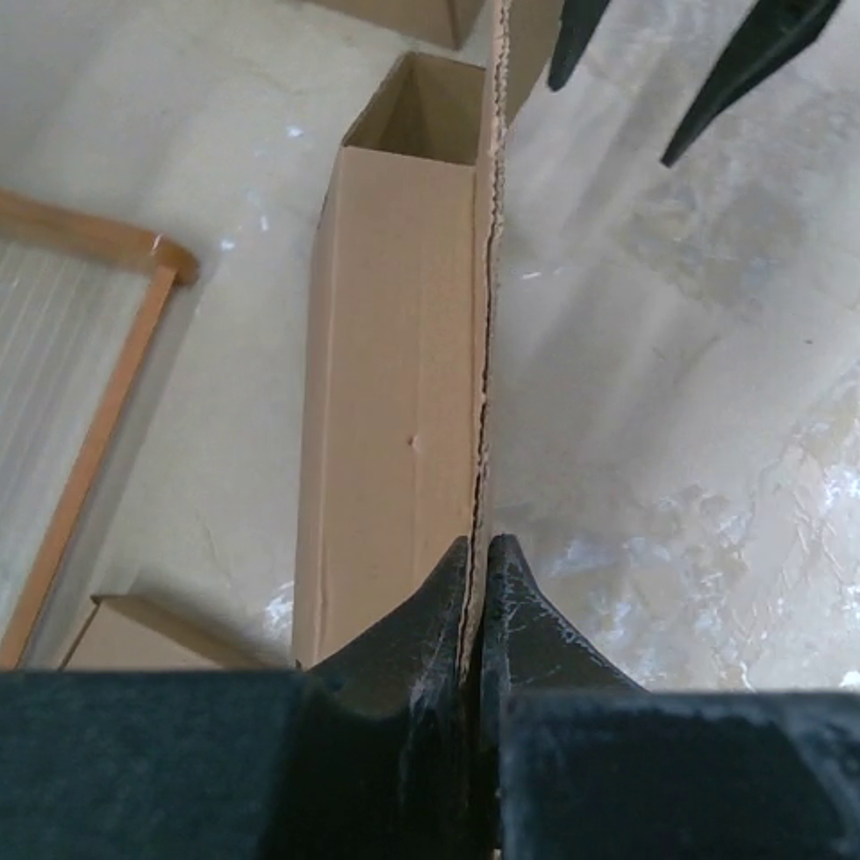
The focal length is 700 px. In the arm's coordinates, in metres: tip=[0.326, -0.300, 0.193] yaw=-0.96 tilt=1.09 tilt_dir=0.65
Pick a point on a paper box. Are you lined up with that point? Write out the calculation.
Paper box: pixel (402, 341)
Going straight down, the gripper lands at: (526, 589)
Error right in the picture ≈ -0.036 m
Error up in the picture ≈ 0.078 m
Picture right, in the arm's axes = (cos(yaw), sin(yaw)) = (cos(-0.96), sin(-0.96)) = (0.574, -0.819)
Picture up, in the arm's axes = (-sin(yaw), cos(yaw)) = (0.819, 0.574)
Move = error right * picture right + error up * picture up = -0.036 * (0.574, -0.819) + 0.078 * (0.819, 0.574) = (0.043, 0.074) m
Target = tip + move = (0.326, -0.300) + (0.043, 0.074) = (0.369, -0.226) m
Length of the move = sqrt(0.043^2 + 0.074^2) = 0.086 m
Lined up (within 0.02 m)? 0.086 >= 0.02, so no
